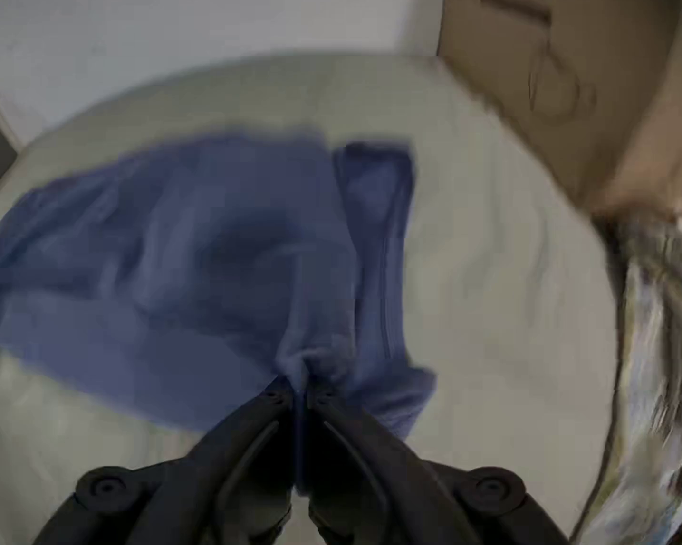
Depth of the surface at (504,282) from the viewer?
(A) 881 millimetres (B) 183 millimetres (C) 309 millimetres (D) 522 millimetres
(B)

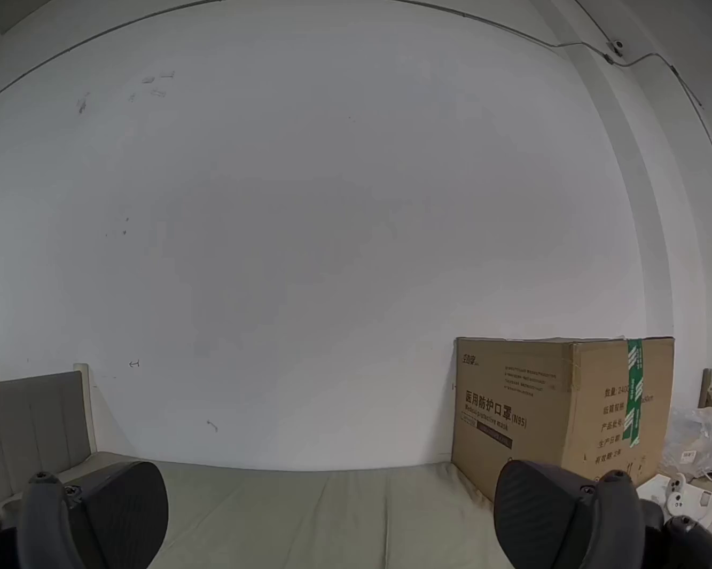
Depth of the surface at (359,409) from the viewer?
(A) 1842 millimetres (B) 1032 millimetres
(B)

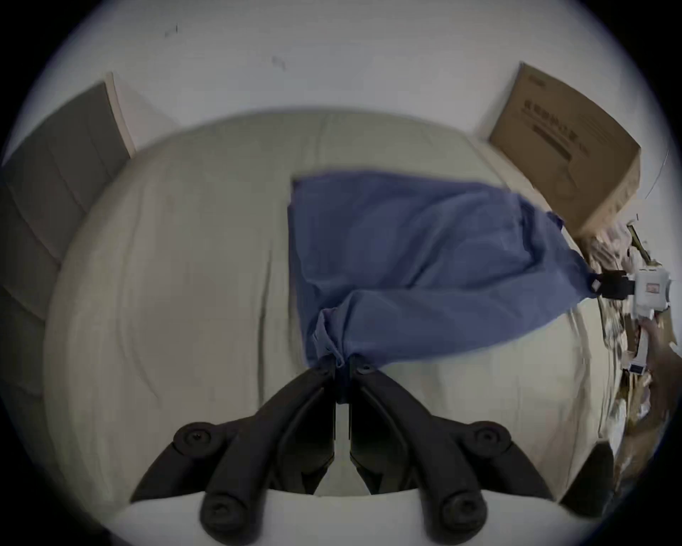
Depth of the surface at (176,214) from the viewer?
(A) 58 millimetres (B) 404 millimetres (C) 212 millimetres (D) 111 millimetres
(C)

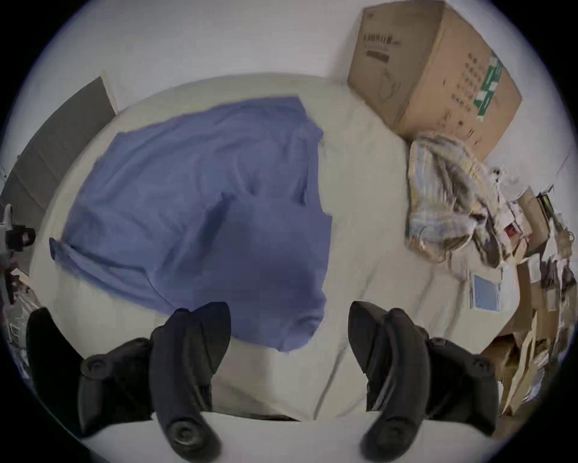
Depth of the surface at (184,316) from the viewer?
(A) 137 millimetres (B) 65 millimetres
(B)

